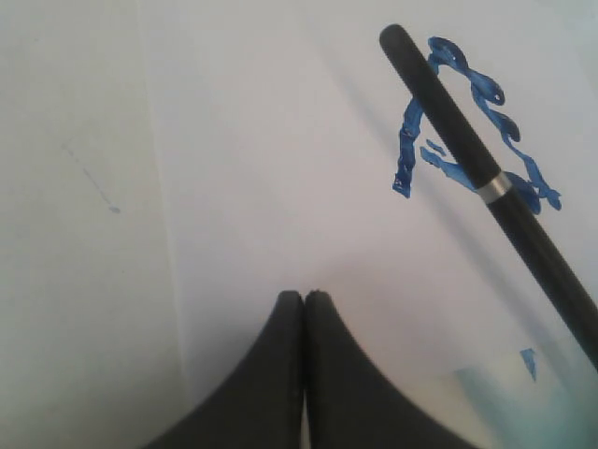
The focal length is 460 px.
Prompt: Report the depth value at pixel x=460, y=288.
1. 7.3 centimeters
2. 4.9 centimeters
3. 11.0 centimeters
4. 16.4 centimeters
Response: 4. 16.4 centimeters

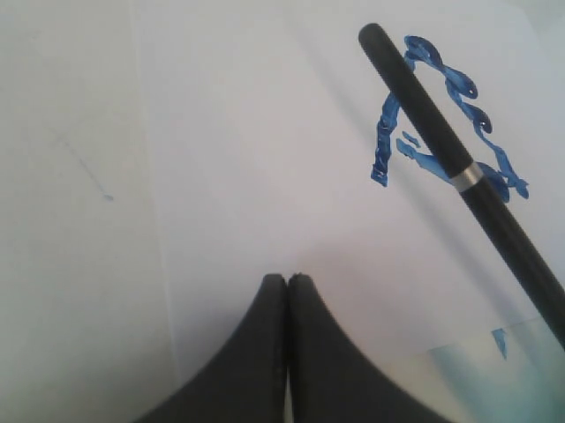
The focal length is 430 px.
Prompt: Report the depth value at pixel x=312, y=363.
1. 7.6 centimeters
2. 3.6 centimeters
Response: 1. 7.6 centimeters

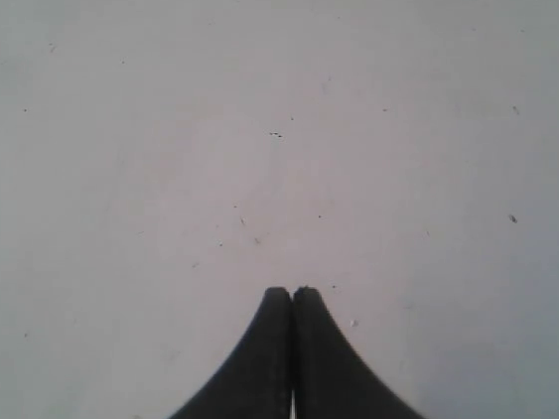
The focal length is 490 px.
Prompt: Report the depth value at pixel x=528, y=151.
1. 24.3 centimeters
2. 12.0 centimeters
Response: 1. 24.3 centimeters

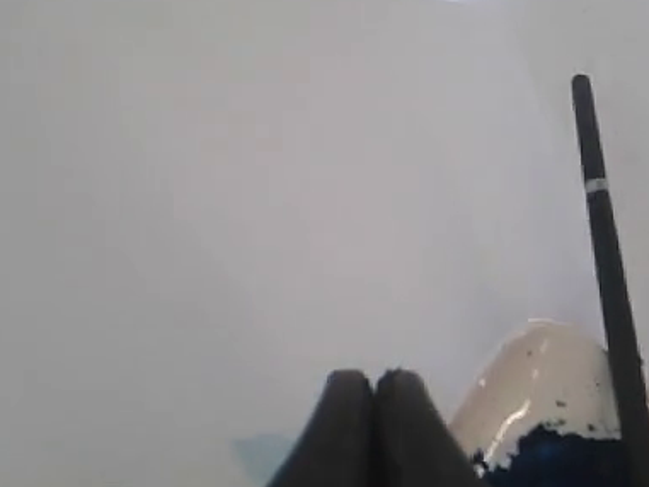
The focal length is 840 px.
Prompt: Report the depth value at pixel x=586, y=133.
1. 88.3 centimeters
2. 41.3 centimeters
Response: 2. 41.3 centimeters

